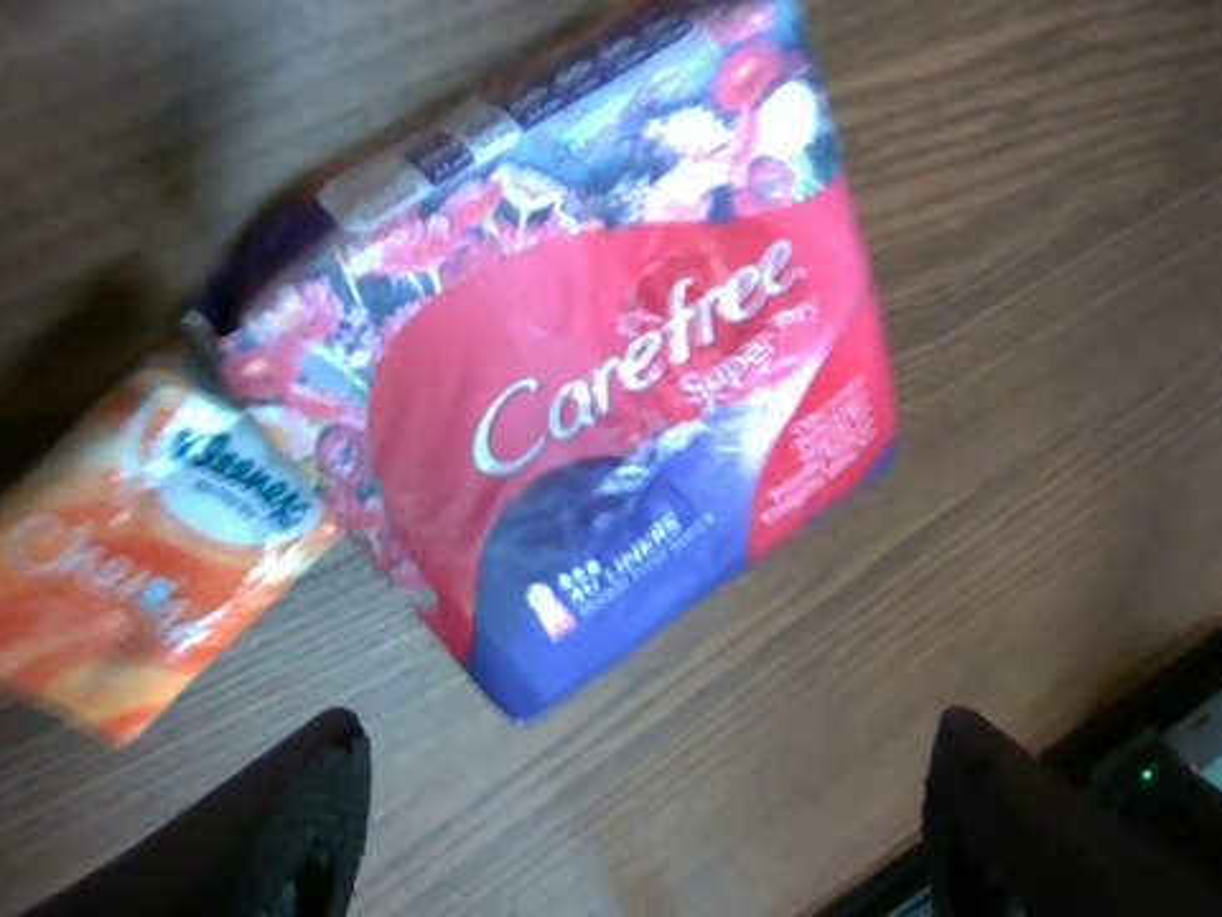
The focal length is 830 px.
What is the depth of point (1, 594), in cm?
16.0
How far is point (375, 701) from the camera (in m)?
0.241
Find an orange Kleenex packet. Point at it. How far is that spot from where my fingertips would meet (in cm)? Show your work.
Where the fingertips would meet: pixel (624, 753), depth ≈ 9.5 cm
Orange Kleenex packet: pixel (133, 556), depth ≈ 16.6 cm
Forward = object depth − fingertip depth = 16.6 − 9.5 = 7.1 cm
Right of the fingertips ≈ -10.0 cm
Down from the fingertips ≈ -1.4 cm
Straight-line distance = √(forward² + right² + down²) = √(7.1² + (-10.0)² + (-1.4)²) = 12.3 cm
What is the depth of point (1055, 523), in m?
0.365
